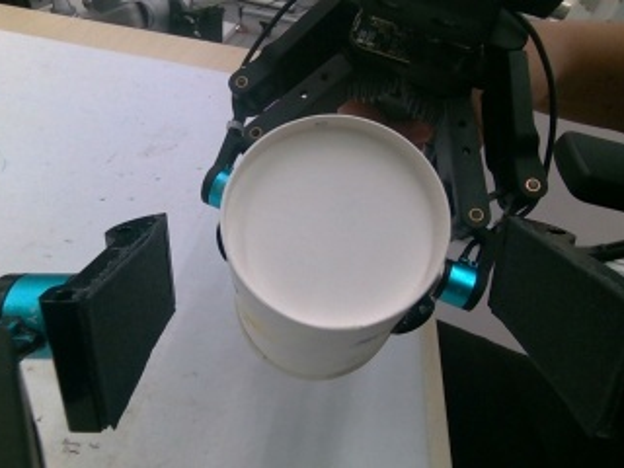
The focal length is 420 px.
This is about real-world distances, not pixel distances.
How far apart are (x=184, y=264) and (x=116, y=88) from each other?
235 millimetres

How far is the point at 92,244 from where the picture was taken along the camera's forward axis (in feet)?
0.856

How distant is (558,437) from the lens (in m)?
0.327

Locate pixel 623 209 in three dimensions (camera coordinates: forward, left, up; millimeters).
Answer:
(340, -243, 19)

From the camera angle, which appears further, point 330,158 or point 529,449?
point 529,449

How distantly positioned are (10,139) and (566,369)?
0.384 m

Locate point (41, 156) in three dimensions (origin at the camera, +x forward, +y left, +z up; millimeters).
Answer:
(311, 205, 58)

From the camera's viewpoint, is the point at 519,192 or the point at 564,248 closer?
the point at 564,248

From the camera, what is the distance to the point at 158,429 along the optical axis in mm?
192

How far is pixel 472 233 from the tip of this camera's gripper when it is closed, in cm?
6.3

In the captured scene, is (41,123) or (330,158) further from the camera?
(41,123)

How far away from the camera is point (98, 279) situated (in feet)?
0.243

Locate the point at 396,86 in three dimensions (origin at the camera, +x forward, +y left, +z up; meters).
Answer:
(0.163, -0.032, 0.056)

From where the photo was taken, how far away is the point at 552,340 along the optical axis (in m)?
0.082

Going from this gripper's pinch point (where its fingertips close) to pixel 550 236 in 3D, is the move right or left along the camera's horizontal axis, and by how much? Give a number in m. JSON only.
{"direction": "right", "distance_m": 0.044}

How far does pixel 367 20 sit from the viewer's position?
0.152 m

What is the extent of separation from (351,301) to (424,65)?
0.098m

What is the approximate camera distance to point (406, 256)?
0.101 m

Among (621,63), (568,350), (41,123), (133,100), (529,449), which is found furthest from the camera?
(133,100)

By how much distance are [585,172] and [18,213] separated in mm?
406

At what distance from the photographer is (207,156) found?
0.342 metres

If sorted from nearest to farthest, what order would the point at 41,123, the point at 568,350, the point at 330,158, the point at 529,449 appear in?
1. the point at 568,350
2. the point at 330,158
3. the point at 529,449
4. the point at 41,123

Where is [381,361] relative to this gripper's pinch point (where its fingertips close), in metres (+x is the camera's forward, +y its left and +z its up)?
(0.123, -0.033, -0.064)

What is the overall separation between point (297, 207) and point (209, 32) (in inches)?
73.13

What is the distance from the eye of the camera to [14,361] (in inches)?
2.33

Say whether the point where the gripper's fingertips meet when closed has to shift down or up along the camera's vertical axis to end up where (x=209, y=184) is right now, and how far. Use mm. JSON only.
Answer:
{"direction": "up", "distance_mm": 26}

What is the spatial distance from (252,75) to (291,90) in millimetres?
17
